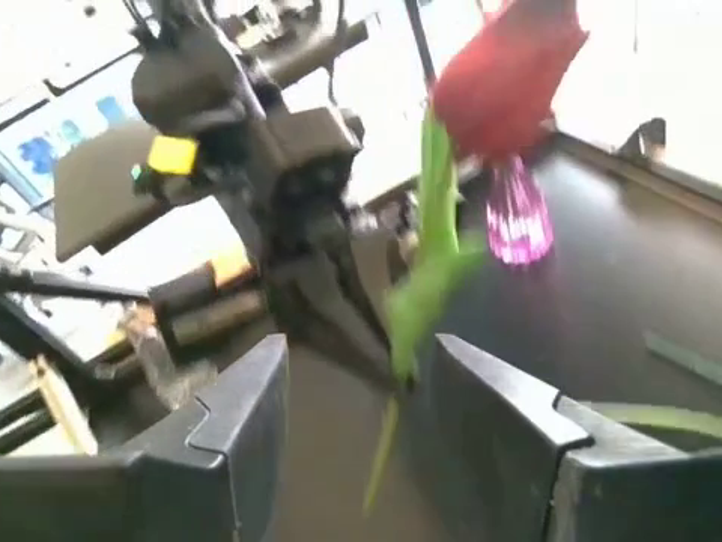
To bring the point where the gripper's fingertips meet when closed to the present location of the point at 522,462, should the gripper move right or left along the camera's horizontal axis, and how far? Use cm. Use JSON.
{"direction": "right", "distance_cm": 2.1}

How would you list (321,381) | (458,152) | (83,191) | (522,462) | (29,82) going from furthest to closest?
(29,82)
(83,191)
(321,381)
(458,152)
(522,462)

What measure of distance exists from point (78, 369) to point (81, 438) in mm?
88

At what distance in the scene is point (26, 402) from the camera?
65.9 centimetres

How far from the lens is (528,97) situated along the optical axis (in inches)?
5.33

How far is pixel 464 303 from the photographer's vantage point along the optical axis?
0.549m

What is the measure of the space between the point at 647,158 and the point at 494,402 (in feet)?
2.039

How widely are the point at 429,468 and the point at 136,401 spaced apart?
1.300 ft

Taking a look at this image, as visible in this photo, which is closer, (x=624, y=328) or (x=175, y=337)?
(x=624, y=328)

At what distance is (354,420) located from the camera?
489 mm

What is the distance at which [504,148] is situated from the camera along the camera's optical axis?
14.4 centimetres

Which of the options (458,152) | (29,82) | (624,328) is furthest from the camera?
(29,82)

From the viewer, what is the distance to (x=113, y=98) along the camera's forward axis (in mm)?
2794

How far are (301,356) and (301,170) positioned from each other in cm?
36.9

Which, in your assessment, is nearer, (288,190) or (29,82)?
(288,190)

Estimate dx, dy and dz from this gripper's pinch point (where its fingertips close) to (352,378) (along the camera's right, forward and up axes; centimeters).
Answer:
(-1.2, 41.6, -9.7)

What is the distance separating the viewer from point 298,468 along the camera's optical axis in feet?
1.542

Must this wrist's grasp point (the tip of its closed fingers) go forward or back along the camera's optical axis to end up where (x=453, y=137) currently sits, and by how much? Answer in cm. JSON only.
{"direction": "forward", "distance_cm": 3.6}

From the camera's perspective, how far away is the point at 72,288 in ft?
1.767

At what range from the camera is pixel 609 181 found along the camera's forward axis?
1.994 ft

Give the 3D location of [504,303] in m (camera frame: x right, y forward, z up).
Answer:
(0.151, 0.530, -0.034)

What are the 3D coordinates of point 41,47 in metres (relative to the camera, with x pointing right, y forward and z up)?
(-1.727, 2.489, 1.208)

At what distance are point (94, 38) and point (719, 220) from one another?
3033 millimetres

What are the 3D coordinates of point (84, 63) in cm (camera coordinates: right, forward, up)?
(-155.6, 262.0, 116.7)

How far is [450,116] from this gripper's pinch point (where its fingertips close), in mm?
75

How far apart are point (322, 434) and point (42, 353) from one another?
364mm

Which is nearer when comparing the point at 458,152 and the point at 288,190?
the point at 458,152
